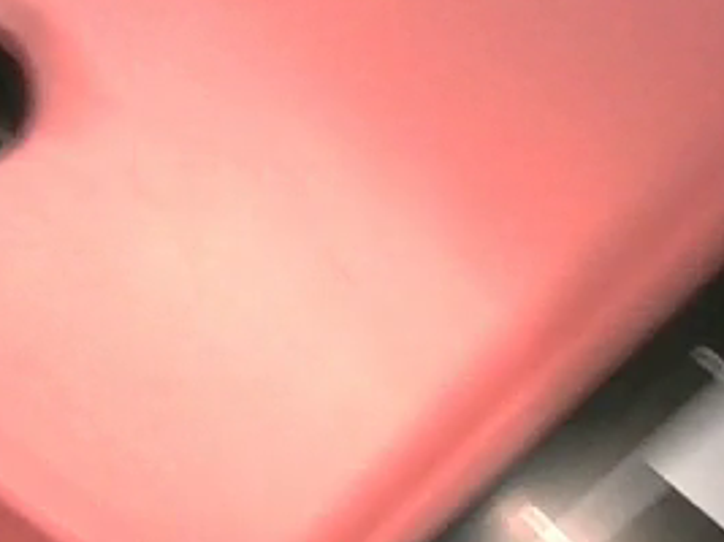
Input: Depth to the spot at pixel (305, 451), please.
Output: 16.1 cm
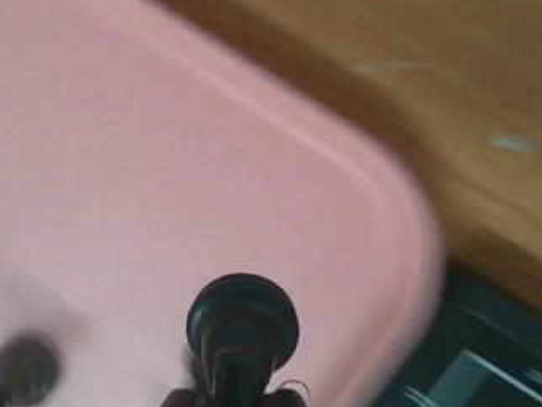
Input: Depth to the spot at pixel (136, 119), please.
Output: 17.0 cm
